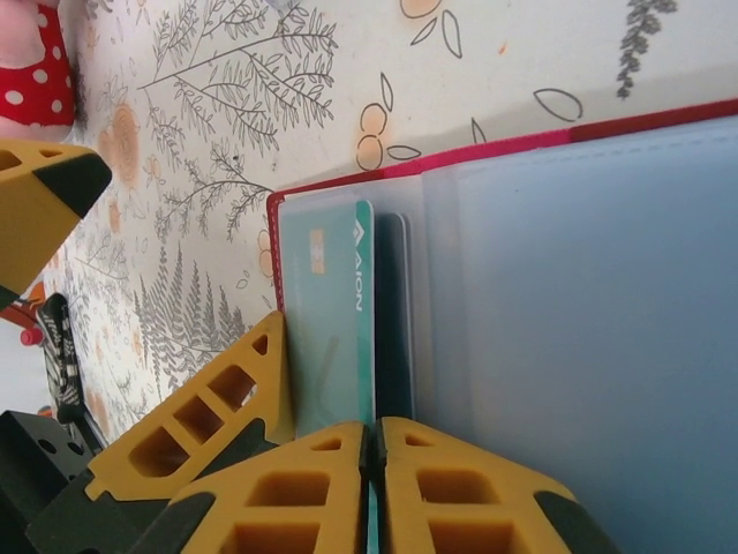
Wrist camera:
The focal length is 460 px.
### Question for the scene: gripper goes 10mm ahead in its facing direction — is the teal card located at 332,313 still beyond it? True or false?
True.

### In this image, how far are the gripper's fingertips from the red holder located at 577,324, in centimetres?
4.6cm away.

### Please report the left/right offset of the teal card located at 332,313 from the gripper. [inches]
Something like 0.4in left.

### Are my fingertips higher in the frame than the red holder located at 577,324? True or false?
False.

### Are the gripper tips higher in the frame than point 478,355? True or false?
False.

